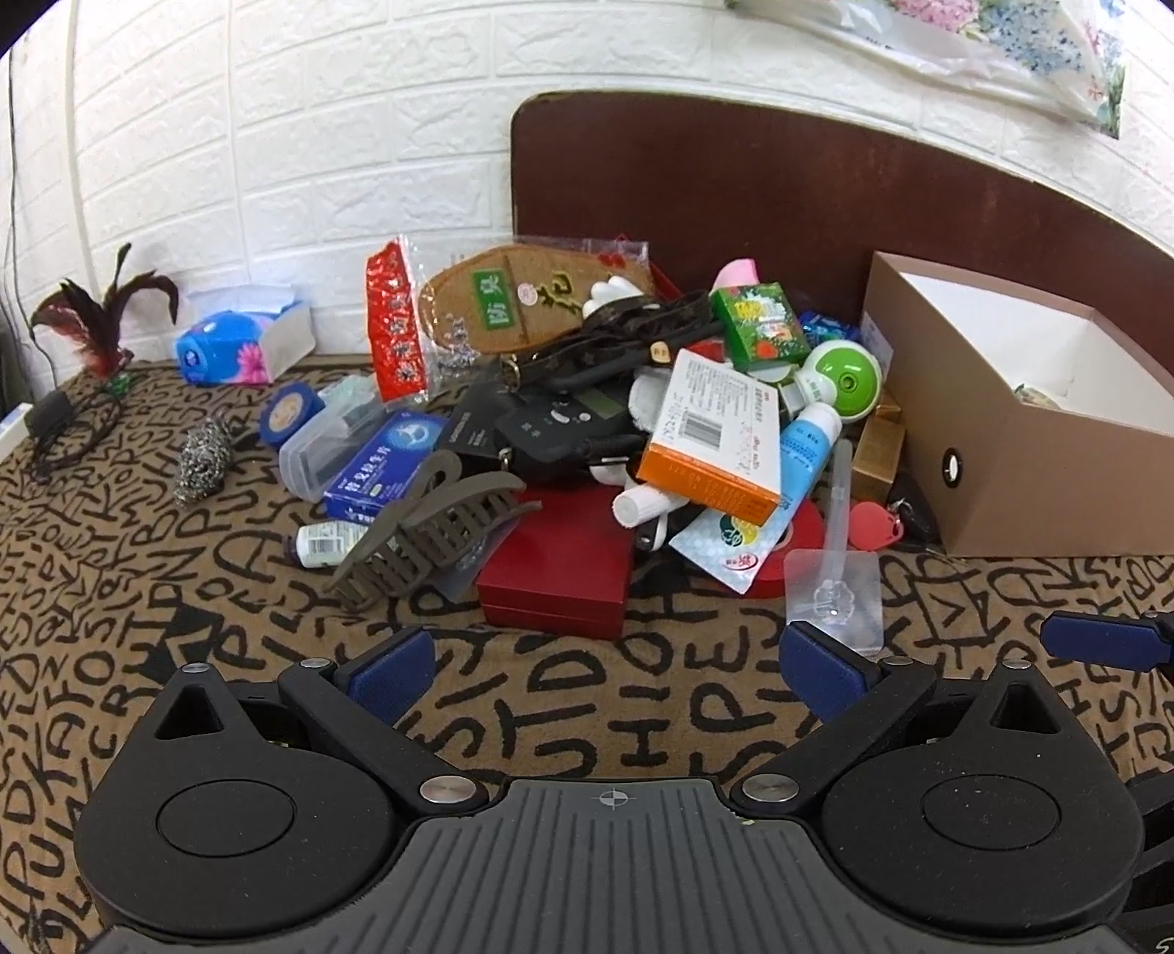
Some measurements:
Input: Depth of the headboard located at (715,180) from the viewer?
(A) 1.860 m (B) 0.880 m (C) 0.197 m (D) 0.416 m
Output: (D)
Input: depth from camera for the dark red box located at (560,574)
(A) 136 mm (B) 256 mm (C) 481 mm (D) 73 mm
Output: (B)
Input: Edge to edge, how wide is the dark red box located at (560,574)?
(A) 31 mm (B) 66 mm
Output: (B)
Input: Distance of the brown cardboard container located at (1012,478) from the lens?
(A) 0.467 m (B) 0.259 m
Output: (B)
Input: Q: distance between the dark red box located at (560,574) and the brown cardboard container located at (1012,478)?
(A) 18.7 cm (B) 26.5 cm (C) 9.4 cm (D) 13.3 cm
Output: (B)
